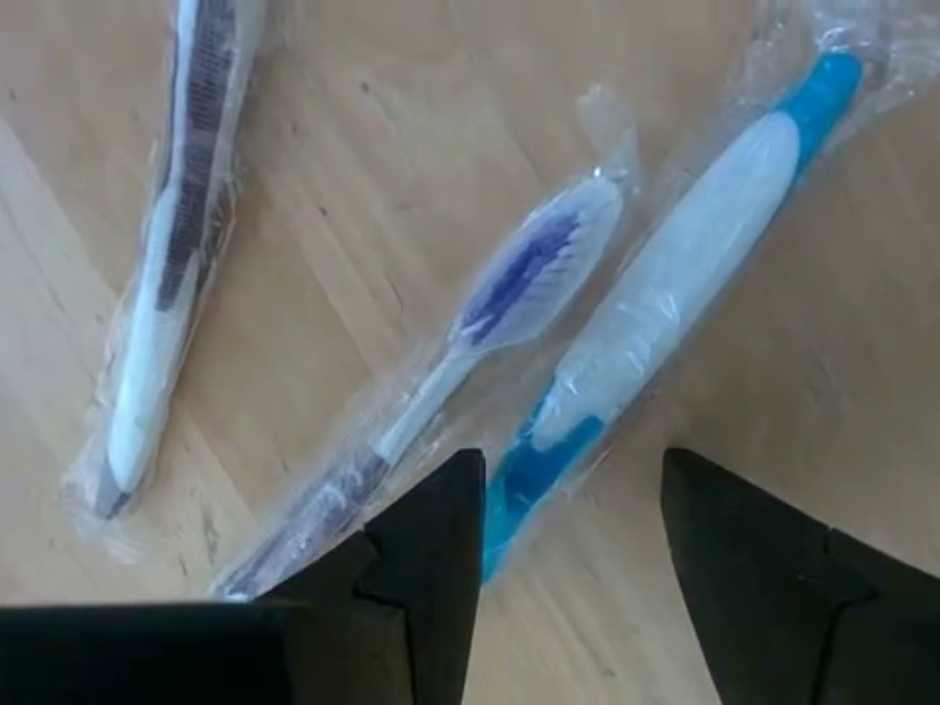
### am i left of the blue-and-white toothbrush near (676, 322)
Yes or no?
yes

